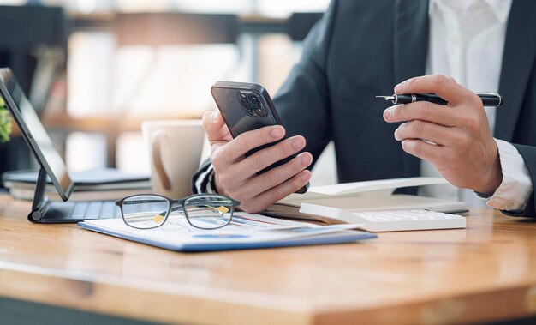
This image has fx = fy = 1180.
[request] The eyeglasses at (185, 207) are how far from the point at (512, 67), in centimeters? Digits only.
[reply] 62
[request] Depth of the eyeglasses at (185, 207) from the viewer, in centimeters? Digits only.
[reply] 125
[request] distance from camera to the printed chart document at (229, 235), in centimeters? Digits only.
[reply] 118
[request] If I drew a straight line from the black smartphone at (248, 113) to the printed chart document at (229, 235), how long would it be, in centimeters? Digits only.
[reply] 23
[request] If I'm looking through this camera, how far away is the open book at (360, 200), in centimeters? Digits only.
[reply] 143
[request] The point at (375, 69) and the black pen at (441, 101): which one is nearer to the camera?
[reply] black pen at (441, 101)
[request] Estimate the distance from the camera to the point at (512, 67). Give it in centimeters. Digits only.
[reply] 165
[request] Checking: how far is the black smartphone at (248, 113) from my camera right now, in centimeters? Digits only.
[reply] 137
